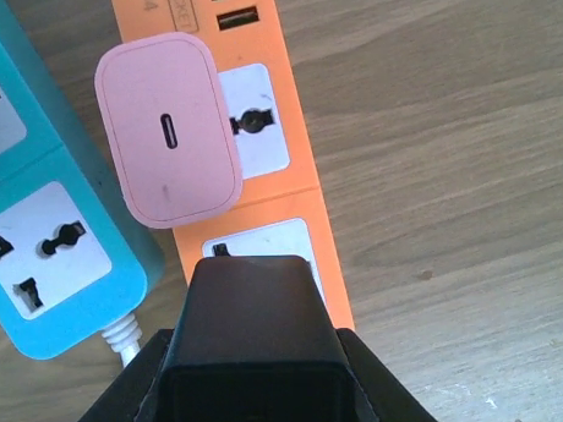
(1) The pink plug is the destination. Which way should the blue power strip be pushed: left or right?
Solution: right
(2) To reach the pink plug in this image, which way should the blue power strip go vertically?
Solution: up
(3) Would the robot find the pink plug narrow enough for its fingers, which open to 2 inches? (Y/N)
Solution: Y
